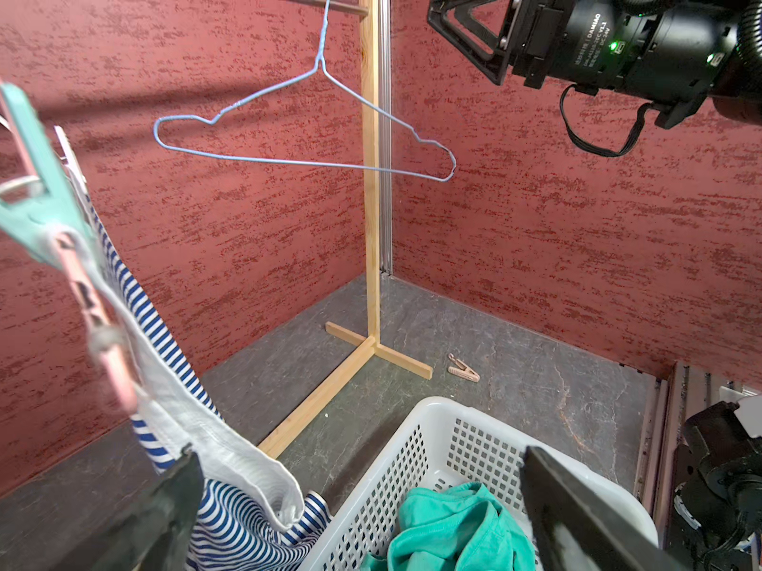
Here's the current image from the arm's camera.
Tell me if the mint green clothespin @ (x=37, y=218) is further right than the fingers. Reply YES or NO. NO
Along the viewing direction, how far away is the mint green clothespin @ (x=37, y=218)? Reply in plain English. From the viewpoint of this photo, the mint green clothespin @ (x=37, y=218) is 0.102 metres away.
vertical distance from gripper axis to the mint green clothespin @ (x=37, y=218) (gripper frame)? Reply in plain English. Seen from the wrist camera, the mint green clothespin @ (x=37, y=218) sits off the gripper axis vertically, at 0.059 metres up.
